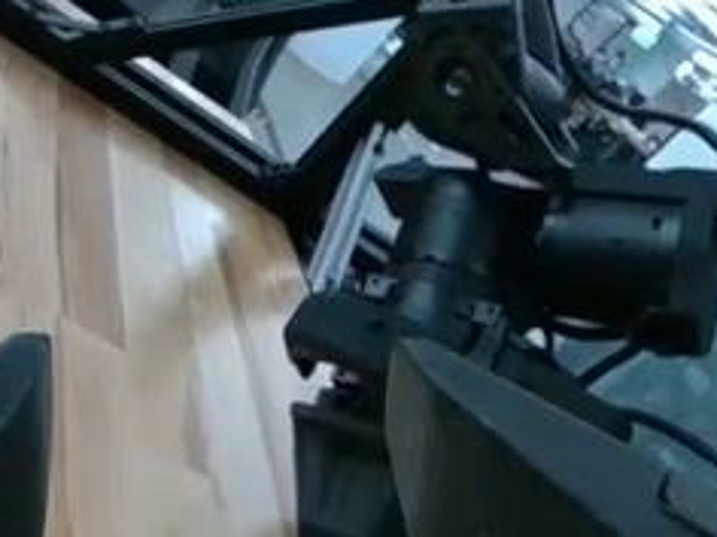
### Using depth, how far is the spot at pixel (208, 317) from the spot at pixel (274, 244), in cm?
18.9 centimeters

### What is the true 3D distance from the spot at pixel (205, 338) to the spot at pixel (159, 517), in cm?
16.6 centimeters

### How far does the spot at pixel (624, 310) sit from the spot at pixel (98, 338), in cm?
23.9 centimeters

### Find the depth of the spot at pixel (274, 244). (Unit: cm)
76.9 centimeters

